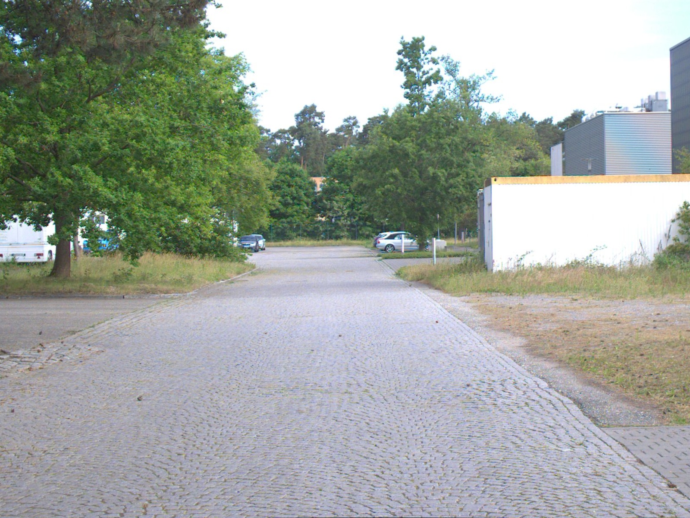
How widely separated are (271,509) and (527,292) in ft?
83.8

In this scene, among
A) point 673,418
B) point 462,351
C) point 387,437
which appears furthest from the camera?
point 462,351

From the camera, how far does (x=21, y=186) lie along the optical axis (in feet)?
128

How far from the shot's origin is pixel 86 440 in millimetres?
10974

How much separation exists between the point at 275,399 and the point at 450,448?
138 inches

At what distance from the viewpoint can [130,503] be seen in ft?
27.6

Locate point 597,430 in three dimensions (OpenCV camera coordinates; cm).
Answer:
(191, 129, 1116)

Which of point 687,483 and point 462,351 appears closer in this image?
point 687,483

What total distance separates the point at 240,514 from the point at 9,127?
28.7 meters

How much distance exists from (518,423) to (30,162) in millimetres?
26428

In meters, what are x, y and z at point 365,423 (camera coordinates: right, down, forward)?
(0.16, 1.28, 11.58)

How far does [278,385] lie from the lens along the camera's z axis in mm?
14699

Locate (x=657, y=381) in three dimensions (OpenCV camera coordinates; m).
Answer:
(3.12, 1.21, 14.73)

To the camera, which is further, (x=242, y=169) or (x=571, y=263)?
(x=242, y=169)

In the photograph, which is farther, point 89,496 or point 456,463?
point 456,463

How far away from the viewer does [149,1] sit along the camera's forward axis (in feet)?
61.0

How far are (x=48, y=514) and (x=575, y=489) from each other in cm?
301

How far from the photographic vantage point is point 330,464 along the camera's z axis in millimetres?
9679

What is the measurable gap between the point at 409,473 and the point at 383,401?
397 cm

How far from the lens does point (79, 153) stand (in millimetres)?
36540

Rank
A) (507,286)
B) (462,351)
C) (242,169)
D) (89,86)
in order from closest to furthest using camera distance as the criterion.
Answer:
(462,351)
(507,286)
(89,86)
(242,169)

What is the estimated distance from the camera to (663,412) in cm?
1219

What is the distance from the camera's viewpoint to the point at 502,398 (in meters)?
13.0
